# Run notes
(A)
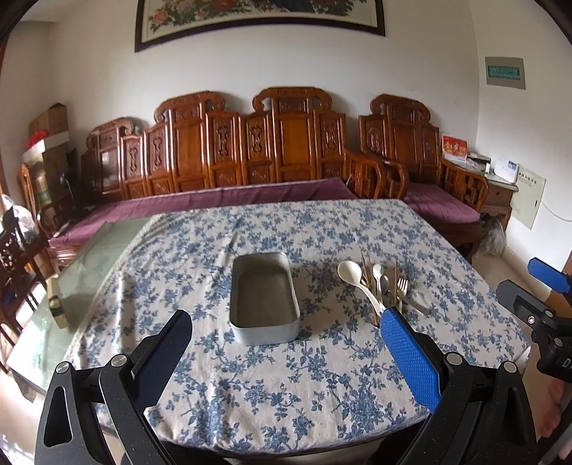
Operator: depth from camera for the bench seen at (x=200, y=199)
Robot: around 4.2 feet
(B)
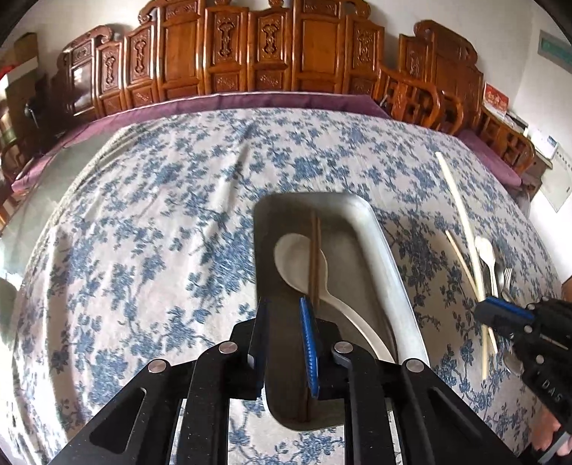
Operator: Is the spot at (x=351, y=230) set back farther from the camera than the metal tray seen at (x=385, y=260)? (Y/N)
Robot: Y
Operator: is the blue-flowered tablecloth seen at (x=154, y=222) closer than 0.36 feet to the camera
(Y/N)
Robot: N
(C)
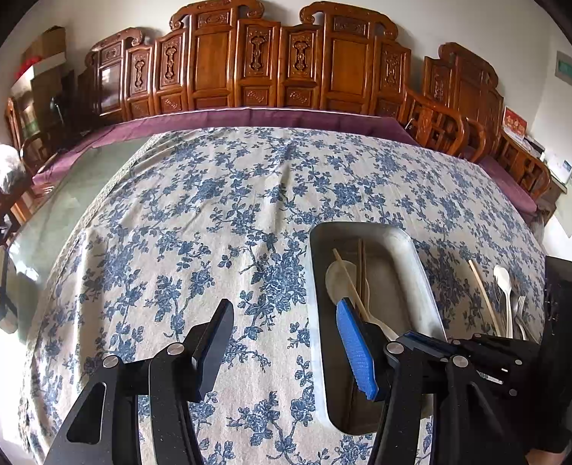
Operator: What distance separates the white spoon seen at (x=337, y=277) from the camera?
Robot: around 0.8 feet
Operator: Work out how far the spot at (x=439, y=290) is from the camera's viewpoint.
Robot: around 0.8 feet
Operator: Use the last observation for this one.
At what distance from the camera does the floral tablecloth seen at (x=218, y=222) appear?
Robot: around 1.0 feet
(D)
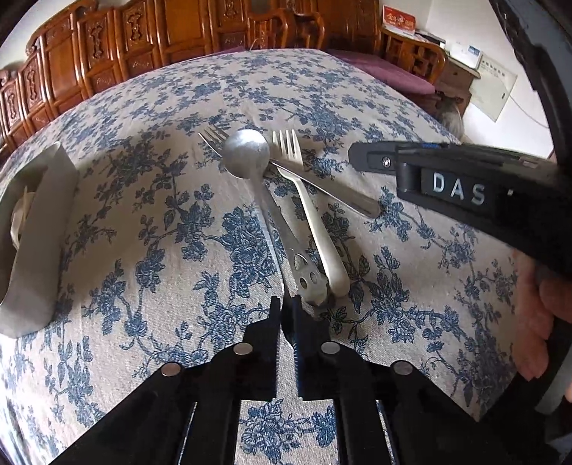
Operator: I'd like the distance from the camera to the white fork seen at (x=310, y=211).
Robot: around 0.5 feet
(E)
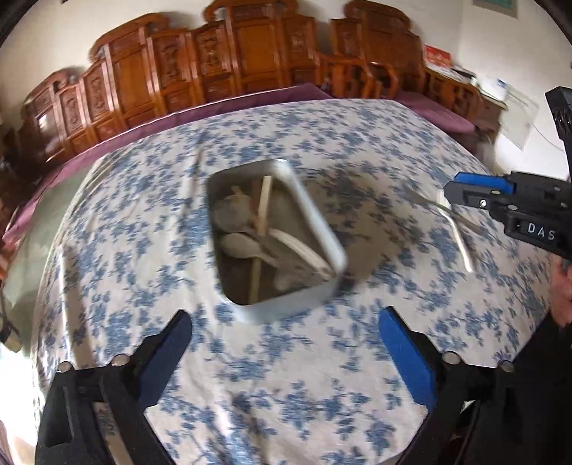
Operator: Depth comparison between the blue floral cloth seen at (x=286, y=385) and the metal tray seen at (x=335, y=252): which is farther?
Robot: the metal tray
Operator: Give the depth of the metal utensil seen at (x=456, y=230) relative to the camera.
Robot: around 1.0 feet
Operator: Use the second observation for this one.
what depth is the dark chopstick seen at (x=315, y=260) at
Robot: around 0.7 feet
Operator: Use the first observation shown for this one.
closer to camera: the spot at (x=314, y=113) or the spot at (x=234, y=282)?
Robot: the spot at (x=234, y=282)
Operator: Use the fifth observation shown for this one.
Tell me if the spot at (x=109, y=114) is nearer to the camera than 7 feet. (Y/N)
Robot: Y
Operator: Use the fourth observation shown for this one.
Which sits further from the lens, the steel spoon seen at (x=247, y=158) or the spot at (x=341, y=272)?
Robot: the steel spoon seen at (x=247, y=158)
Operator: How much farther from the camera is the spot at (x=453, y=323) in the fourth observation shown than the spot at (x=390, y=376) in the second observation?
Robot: 0.2 feet
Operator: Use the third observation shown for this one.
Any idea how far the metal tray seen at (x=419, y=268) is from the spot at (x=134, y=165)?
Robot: around 1.9 feet
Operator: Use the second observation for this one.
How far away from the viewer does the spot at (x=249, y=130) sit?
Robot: around 1.4 feet
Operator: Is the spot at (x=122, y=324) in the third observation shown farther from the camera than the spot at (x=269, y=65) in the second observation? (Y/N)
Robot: N
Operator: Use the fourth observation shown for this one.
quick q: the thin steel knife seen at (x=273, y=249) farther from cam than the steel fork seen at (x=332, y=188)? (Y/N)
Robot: N
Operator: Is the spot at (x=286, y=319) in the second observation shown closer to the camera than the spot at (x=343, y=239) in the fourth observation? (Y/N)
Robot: N
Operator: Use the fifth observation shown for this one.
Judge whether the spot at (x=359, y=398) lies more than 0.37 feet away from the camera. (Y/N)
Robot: Y
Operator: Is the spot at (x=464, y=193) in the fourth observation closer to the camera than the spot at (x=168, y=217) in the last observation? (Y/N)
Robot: Y
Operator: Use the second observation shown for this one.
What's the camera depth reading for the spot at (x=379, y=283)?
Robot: around 0.7 feet
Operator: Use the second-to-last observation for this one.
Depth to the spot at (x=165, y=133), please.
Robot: around 0.8 feet
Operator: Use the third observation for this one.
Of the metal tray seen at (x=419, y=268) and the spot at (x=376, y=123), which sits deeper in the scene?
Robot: the spot at (x=376, y=123)
